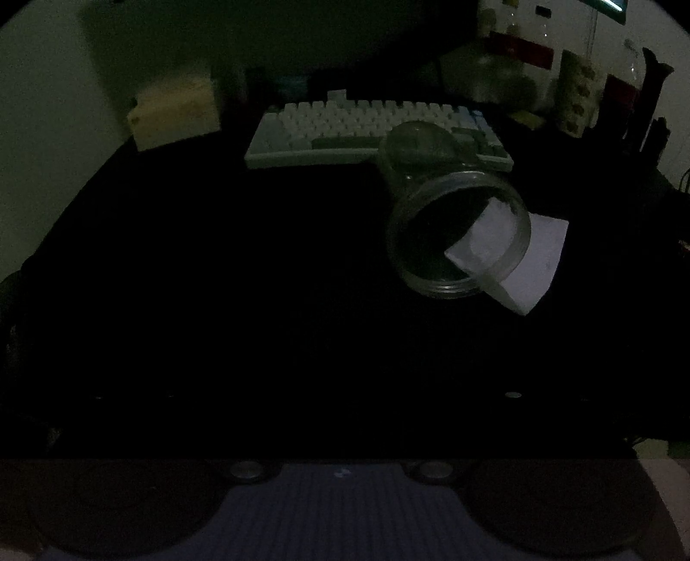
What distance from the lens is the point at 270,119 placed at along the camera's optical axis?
0.349 m

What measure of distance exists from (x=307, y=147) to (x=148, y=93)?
0.290 meters

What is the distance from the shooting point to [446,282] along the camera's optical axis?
21.1 cm

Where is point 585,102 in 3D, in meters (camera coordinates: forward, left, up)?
(0.335, -0.399, 0.327)

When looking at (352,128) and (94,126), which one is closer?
(352,128)

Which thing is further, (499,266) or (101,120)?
(101,120)

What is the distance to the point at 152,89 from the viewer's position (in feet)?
1.126

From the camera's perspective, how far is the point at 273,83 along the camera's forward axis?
401 mm

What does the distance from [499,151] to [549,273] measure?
0.177 meters

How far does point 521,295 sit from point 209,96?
0.442 metres

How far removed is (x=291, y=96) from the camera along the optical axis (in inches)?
15.85

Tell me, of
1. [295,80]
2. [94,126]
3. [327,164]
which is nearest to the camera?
[327,164]

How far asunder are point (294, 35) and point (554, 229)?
1.632 feet

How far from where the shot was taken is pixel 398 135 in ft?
0.740

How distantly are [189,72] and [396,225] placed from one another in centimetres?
42.2

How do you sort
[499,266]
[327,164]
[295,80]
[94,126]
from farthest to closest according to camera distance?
[94,126] → [295,80] → [327,164] → [499,266]

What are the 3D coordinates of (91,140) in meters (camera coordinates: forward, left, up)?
(0.484, 0.544, 0.354)

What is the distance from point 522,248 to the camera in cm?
18.4

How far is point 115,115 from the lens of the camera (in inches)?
18.12

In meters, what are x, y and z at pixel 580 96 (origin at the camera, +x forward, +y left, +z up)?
(0.333, -0.388, 0.334)

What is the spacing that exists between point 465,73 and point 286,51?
0.326m

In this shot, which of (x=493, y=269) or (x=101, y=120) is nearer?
(x=493, y=269)

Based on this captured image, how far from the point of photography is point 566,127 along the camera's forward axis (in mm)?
390
